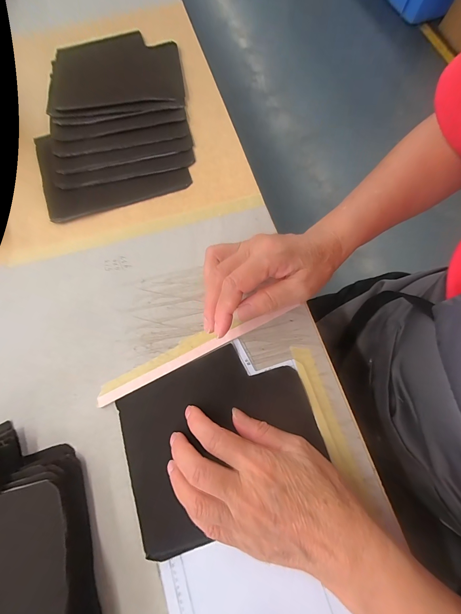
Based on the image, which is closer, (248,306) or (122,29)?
(248,306)

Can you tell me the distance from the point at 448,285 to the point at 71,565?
0.38 meters

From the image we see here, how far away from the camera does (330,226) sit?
27.5 centimetres

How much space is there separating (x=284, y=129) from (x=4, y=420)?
4.806 ft

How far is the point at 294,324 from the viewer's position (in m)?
0.29

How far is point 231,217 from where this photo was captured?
32.3 centimetres

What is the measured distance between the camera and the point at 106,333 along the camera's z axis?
286 millimetres

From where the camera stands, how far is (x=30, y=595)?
200mm

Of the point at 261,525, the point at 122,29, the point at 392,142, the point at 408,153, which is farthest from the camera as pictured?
the point at 392,142

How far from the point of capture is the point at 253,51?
140.7cm

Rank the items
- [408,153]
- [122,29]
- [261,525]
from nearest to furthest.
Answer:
[261,525] < [408,153] < [122,29]

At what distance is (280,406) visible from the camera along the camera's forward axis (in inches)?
10.30

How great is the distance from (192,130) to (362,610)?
0.48 metres

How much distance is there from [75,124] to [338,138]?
1270 millimetres

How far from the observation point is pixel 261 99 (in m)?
1.33

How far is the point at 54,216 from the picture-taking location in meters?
0.32

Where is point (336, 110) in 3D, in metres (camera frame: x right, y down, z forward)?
(0.480, -0.889, 1.255)

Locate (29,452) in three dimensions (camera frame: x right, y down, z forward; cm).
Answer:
(-18.1, 13.1, 24.9)

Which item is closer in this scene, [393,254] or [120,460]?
[120,460]

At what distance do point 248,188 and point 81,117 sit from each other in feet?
0.77

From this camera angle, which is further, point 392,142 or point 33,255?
point 392,142

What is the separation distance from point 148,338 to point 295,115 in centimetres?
143.9

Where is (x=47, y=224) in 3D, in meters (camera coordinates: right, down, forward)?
(-0.210, -0.095, 0.318)
